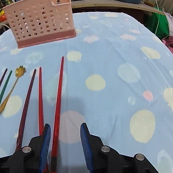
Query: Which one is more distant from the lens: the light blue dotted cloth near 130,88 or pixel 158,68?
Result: Pixel 158,68
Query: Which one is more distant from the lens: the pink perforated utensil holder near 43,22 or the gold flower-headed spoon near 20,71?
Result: The pink perforated utensil holder
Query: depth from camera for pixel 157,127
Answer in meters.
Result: Approximately 0.145 m
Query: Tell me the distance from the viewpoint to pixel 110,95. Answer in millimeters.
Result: Approximately 184 mm
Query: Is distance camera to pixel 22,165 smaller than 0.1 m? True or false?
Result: True
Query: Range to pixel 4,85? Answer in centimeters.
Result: Approximately 21.3 cm
